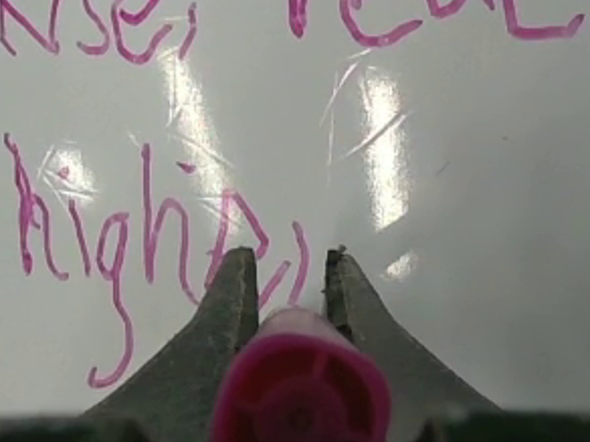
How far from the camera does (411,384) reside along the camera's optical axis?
88mm

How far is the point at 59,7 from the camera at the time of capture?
234 mm

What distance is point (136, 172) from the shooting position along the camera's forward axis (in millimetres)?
236

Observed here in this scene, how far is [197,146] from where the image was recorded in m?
0.222

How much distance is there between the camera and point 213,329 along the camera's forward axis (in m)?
0.109

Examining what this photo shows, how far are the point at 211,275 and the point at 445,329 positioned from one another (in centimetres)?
7.1

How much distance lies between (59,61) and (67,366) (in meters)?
0.104

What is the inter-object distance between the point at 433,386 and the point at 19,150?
203mm

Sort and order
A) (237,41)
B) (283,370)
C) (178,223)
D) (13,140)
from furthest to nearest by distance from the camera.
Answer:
(13,140), (178,223), (237,41), (283,370)

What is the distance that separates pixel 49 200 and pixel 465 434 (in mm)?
236

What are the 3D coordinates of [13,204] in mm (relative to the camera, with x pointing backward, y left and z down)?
(-265, 94, -6)

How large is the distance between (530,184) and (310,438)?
123 millimetres

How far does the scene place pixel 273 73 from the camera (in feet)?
0.671

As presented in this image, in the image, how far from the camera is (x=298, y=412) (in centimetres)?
6.9

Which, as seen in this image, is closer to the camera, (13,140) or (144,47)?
(144,47)

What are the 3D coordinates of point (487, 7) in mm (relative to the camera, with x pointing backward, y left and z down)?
(-174, -43, -48)

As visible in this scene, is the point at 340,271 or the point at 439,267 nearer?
the point at 340,271

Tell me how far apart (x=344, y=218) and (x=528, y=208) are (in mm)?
48

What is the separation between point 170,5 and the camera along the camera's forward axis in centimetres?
21.5

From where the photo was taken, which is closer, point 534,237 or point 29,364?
point 534,237

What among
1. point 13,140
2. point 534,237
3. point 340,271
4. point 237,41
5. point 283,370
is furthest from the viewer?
point 13,140

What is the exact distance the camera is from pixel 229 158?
218 millimetres

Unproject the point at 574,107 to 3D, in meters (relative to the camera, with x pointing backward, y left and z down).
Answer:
(-0.169, -0.061, -0.025)
